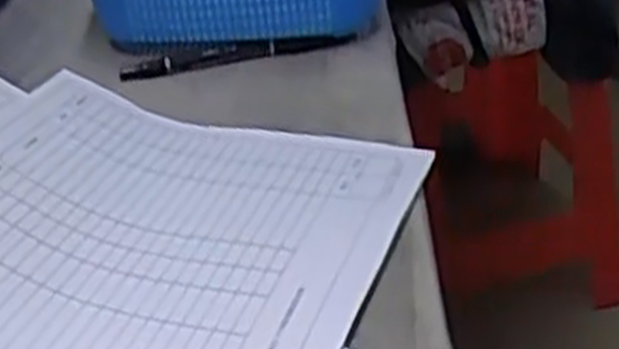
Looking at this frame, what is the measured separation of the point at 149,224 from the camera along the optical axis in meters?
0.502

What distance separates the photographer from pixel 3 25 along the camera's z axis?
69.0 cm

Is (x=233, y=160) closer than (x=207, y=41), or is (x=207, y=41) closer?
(x=233, y=160)

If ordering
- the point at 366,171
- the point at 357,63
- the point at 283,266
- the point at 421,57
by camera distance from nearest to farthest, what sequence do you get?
the point at 283,266, the point at 366,171, the point at 357,63, the point at 421,57

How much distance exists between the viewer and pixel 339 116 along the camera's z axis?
608mm

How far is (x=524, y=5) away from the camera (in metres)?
1.292

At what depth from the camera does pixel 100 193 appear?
51.5 centimetres

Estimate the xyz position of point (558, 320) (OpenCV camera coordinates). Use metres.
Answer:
(0.328, 0.191, 1.502)

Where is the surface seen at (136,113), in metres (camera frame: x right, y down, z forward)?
(-0.091, -0.032, 0.581)

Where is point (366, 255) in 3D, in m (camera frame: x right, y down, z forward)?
(0.024, 0.034, 0.470)

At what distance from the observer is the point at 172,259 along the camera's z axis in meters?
0.482

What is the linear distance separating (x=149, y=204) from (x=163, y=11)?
0.144 metres

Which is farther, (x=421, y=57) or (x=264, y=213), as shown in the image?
(x=421, y=57)

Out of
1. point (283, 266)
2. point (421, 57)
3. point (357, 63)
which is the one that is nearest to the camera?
point (283, 266)

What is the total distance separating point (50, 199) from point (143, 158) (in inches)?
2.36

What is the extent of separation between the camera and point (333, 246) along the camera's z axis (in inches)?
18.58

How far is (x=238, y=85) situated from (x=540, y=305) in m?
0.961

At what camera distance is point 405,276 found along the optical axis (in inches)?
18.33

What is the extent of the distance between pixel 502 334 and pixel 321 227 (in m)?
1.022

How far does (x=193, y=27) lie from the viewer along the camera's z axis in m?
0.618

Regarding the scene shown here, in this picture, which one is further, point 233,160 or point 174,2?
point 174,2

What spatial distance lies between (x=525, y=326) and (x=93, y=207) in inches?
41.23

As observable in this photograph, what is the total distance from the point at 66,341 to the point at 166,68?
0.746 ft
